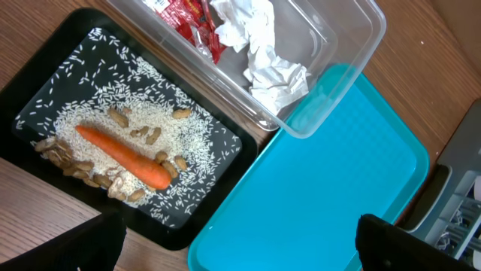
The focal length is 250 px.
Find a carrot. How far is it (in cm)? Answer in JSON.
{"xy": [124, 153], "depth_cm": 30.1}
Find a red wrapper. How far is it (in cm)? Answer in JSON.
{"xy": [189, 16], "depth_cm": 30.5}
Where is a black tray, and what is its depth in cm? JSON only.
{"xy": [41, 86], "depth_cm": 28.5}
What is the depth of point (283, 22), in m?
0.359
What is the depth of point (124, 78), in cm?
31.0
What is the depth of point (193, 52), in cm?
24.8
